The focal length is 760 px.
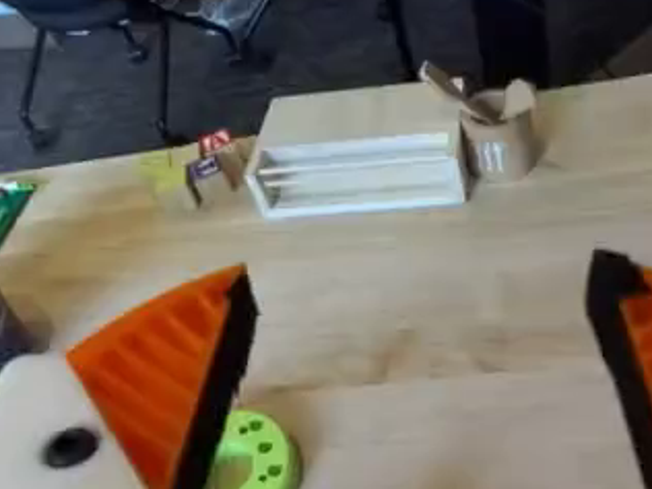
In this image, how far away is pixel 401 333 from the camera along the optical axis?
22.16 inches

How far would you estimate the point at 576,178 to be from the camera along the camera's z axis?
62.4 centimetres

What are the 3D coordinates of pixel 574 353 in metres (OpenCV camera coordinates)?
(0.172, 0.076, 0.509)

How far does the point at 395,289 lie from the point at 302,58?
216.9 centimetres

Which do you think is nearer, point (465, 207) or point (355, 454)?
point (355, 454)

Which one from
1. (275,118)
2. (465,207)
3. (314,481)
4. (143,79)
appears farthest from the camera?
(143,79)

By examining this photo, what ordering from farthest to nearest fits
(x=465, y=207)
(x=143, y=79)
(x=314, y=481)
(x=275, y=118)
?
1. (x=143, y=79)
2. (x=275, y=118)
3. (x=465, y=207)
4. (x=314, y=481)

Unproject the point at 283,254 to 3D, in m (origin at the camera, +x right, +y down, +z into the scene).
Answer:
(-0.035, 0.009, 0.655)

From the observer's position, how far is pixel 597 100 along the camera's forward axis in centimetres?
68.4

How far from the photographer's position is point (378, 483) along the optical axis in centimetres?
48.6

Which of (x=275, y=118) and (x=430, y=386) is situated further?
(x=275, y=118)

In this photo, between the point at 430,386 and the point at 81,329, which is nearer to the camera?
the point at 430,386

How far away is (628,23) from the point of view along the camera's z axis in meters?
2.26

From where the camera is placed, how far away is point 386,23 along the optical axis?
2.66m

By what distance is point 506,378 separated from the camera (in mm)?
511

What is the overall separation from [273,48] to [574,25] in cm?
105.8

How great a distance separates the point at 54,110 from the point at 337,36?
1.02m

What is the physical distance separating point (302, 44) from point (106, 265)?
213.7 centimetres

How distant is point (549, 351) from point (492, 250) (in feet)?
0.35

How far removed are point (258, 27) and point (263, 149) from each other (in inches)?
91.09

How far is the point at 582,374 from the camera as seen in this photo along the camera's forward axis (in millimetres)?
497

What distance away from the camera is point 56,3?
7.297 ft

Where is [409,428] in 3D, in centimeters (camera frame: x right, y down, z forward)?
(5.6, 12.3, 50.6)
